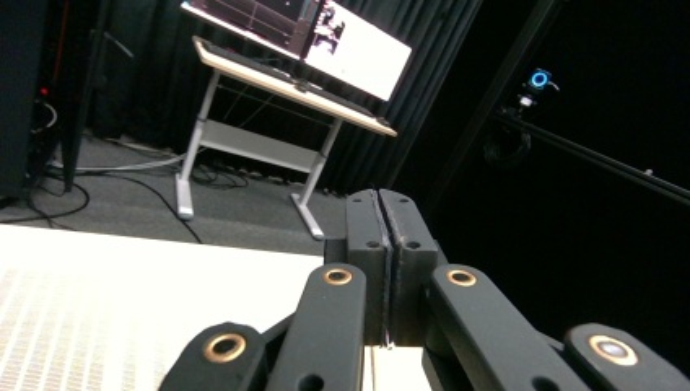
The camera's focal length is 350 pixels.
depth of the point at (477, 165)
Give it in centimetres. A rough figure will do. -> around 177 cm
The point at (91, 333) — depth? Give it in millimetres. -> around 303 mm
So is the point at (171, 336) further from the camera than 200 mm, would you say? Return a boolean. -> true
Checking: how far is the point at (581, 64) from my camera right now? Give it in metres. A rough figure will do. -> around 1.43 m
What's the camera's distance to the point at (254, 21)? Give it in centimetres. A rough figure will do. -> around 173 cm
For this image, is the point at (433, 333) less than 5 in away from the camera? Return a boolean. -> true
